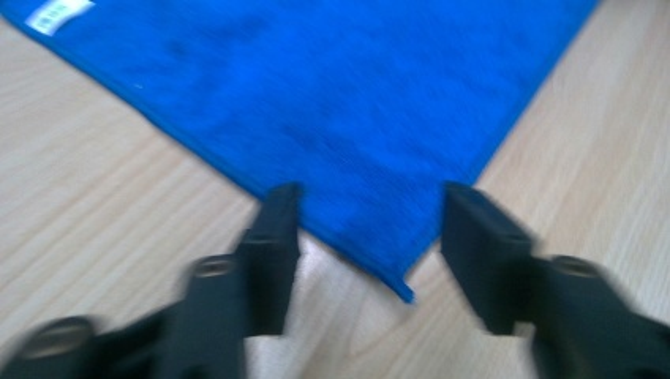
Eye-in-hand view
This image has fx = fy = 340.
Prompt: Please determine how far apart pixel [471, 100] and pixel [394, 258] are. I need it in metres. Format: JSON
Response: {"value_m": 0.098}

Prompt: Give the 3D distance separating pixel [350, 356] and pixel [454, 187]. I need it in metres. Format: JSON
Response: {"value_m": 0.070}

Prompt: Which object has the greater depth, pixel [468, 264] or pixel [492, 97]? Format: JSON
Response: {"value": "pixel [492, 97]"}

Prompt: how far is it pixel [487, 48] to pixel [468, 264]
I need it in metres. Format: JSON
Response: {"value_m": 0.163}

